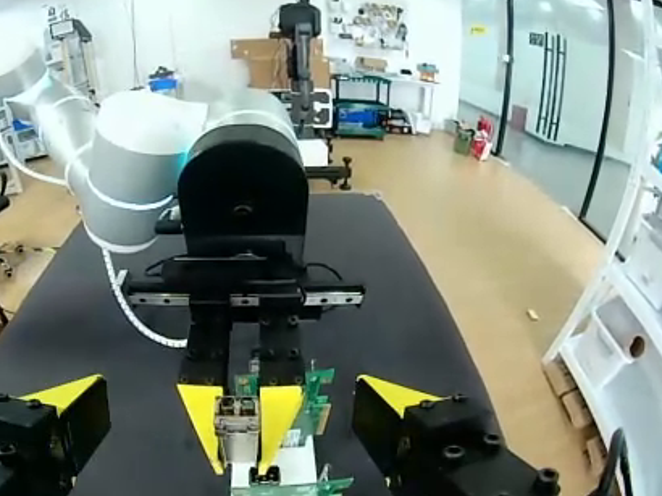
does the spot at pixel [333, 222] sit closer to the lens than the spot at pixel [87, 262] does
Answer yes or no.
no
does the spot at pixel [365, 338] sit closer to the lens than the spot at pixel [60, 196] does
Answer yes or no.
yes
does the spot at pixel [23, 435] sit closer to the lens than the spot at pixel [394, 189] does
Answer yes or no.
yes
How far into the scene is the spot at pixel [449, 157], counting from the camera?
Its depth is about 3.440 m.
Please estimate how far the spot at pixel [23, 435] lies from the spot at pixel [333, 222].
That's roughly 0.631 m.
